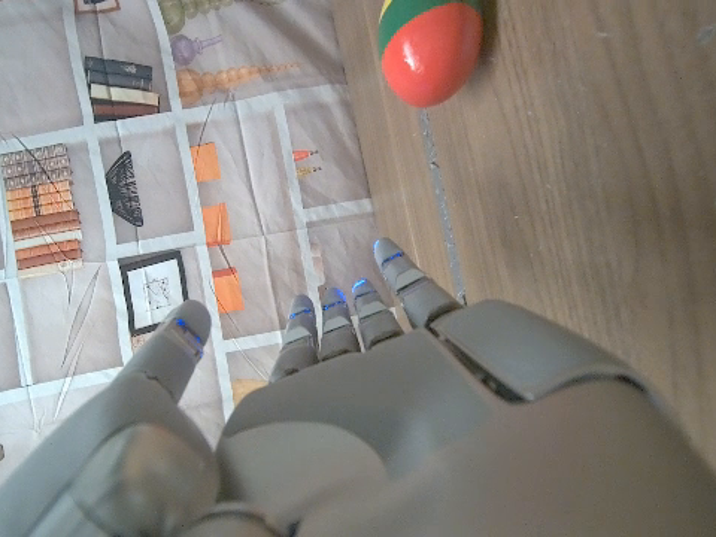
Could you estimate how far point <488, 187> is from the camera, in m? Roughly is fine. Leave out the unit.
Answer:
0.22
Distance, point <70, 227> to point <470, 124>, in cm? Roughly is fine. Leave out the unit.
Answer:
57
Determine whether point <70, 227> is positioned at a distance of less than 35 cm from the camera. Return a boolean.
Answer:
false
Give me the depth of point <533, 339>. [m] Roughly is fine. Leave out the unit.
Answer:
0.07
